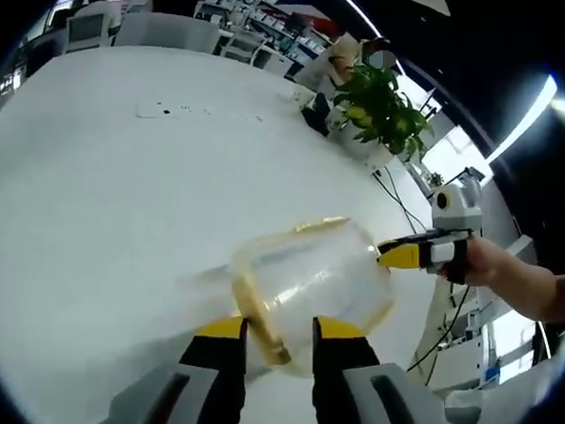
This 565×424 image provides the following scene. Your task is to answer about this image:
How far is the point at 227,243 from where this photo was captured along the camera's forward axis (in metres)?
0.207

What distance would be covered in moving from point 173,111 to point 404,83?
264.87 inches

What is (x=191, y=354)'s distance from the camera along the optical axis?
0.199 feet

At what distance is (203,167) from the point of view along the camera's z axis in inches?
9.82

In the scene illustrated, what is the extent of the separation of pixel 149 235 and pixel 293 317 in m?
0.150

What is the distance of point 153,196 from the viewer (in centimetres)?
18.6

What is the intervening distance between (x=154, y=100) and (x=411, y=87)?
21.873 ft

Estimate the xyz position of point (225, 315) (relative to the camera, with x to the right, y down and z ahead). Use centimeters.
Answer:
(-5.2, 9.4, 16.0)

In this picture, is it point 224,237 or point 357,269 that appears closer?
point 357,269

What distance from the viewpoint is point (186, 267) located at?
167mm

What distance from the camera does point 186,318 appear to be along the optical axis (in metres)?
0.140

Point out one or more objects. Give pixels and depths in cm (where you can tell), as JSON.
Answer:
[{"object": "white tabletop", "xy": [103, 199]}, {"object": "yellow latch", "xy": [257, 316], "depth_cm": 10.4}, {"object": "potted plant", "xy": [387, 106], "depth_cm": 48.0}, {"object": "clear plastic food container", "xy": [314, 280]}]

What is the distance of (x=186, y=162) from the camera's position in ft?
0.779

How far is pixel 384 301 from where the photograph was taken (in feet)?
0.593

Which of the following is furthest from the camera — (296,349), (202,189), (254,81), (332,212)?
(254,81)

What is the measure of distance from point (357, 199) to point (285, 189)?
0.223 meters

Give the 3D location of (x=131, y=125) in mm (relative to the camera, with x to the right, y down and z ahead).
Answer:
(-223, -134, 215)

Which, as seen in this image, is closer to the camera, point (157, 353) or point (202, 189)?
point (157, 353)
